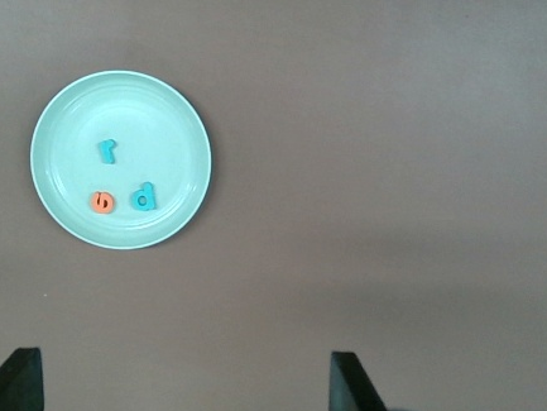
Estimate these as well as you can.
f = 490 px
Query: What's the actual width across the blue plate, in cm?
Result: 19.9 cm.
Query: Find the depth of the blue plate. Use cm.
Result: 55.4 cm.
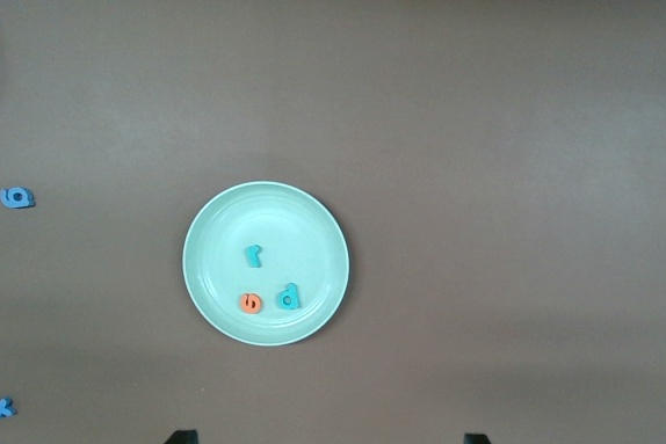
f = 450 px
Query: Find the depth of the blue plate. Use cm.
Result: 55.9 cm.
